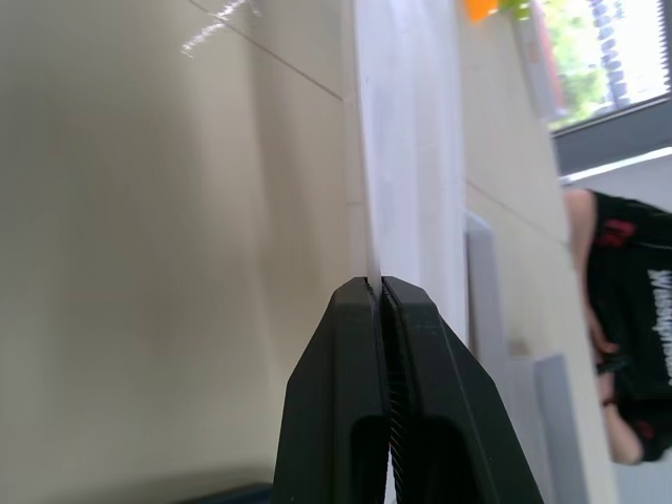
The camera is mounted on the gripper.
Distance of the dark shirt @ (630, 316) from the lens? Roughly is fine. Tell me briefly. Approximately 0.87 metres.
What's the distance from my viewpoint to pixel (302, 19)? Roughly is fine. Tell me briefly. 0.19 metres from the camera.
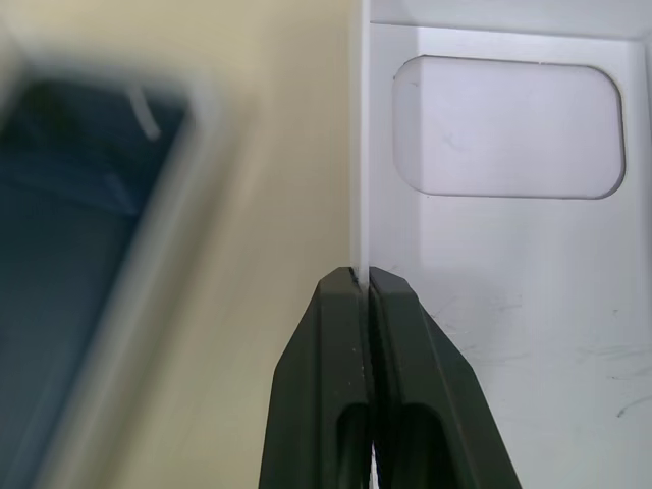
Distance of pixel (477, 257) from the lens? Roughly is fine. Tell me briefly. Approximately 0.11 metres.
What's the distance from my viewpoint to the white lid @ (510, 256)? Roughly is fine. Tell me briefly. 0.11 metres from the camera.
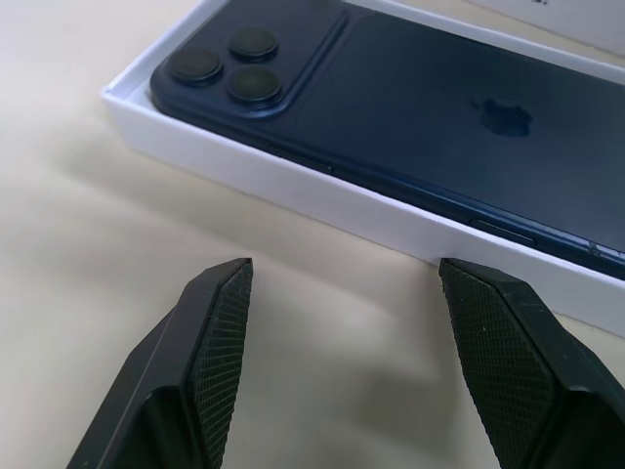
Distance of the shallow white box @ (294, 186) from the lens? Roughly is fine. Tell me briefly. Approximately 0.10 metres.
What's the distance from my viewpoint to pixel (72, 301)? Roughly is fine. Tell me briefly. 0.10 metres from the camera.
